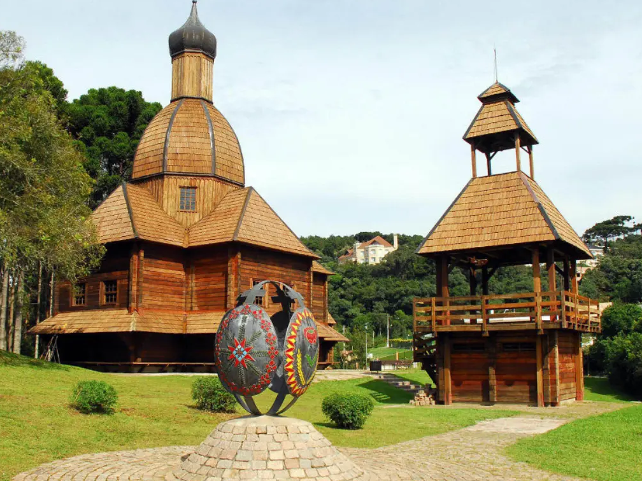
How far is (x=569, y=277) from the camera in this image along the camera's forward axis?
27.7 metres

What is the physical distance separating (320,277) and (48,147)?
61.9 ft

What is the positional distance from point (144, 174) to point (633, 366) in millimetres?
26222

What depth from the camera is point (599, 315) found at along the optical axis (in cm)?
2790

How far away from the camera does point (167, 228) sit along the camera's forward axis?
101 feet

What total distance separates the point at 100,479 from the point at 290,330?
12.8 ft

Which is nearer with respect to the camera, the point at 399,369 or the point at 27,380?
the point at 27,380

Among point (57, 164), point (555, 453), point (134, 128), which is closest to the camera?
point (555, 453)

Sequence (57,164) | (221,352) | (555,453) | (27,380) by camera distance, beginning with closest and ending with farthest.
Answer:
(221,352)
(555,453)
(27,380)
(57,164)

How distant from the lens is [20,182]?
2177 cm

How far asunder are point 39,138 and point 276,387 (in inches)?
598

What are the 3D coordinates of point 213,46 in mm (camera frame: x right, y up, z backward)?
(-5967, 10712, -36635)

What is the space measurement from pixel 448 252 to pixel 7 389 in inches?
623

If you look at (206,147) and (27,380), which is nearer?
(27,380)

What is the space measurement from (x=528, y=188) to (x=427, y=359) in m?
7.77

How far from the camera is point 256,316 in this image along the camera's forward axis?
11.5 m

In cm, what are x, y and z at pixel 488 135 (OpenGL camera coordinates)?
(680, 426, -2732)

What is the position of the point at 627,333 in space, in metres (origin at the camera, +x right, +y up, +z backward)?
(18.40, -5.61, -40.60)

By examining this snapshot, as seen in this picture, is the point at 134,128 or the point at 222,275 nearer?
the point at 222,275

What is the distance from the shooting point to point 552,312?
23.3 metres

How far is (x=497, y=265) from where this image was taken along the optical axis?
29.0 m

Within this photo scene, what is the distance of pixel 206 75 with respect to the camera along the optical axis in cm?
3609

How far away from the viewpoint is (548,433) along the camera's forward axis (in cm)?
1700
